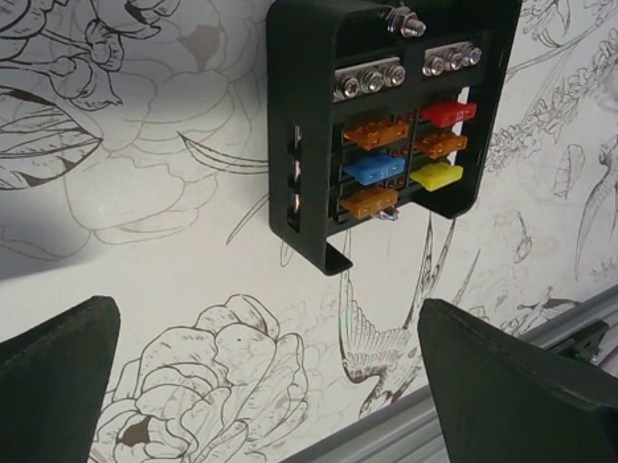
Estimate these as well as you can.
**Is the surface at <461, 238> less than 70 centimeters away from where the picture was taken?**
yes

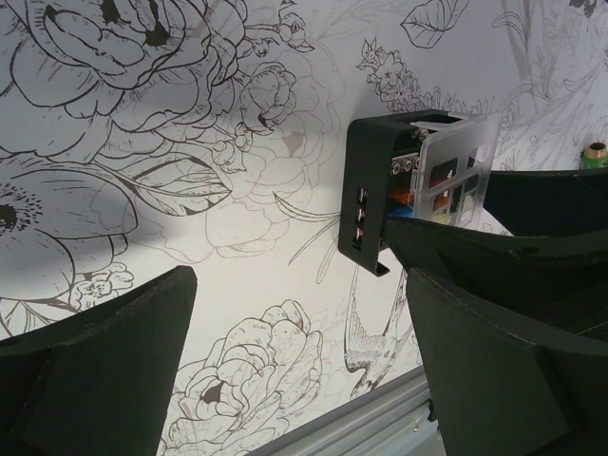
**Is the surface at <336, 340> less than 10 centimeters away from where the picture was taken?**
no

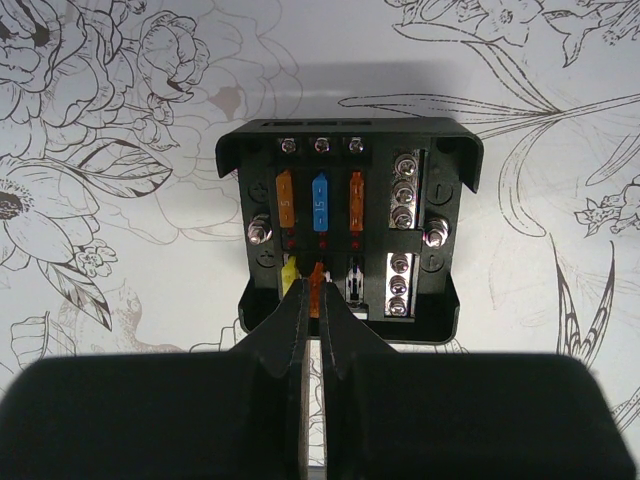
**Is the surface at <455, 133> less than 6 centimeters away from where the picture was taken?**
no

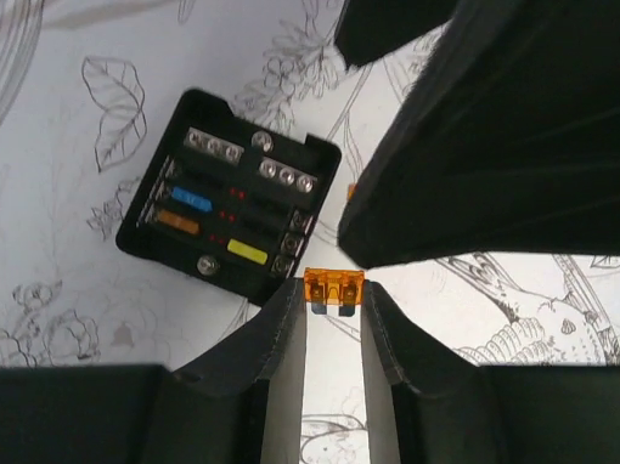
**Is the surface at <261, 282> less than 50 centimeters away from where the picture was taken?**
yes

